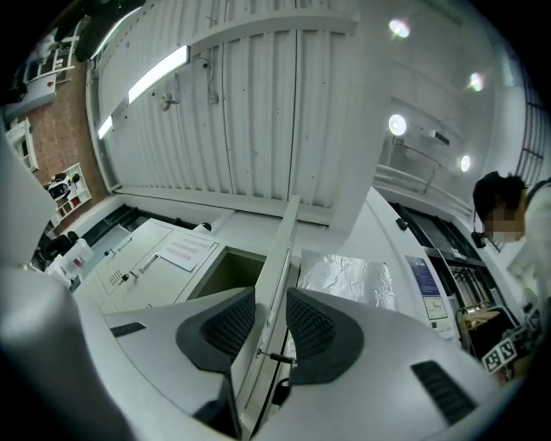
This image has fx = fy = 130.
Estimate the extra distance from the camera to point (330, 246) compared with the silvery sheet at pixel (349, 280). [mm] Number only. 700
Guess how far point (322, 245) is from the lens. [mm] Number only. 1173
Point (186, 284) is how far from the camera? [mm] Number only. 352
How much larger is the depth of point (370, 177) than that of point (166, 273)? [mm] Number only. 523
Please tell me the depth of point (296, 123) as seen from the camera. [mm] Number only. 1030
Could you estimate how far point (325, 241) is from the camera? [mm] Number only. 1207
